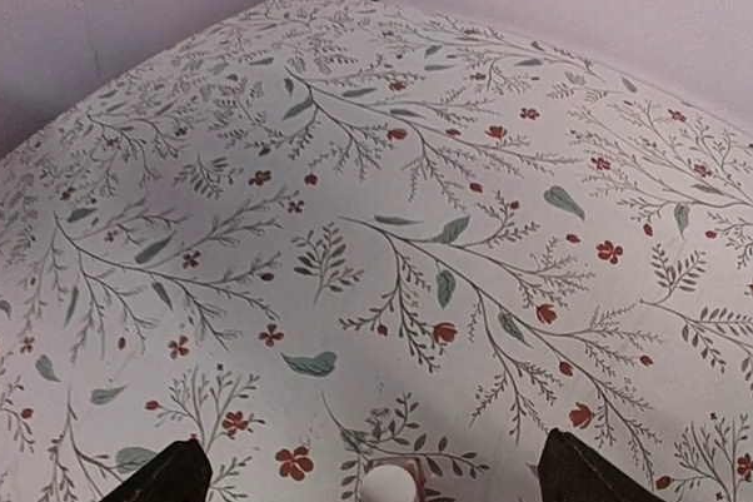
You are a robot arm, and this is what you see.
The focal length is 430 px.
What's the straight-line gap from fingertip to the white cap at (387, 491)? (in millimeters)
17 mm.

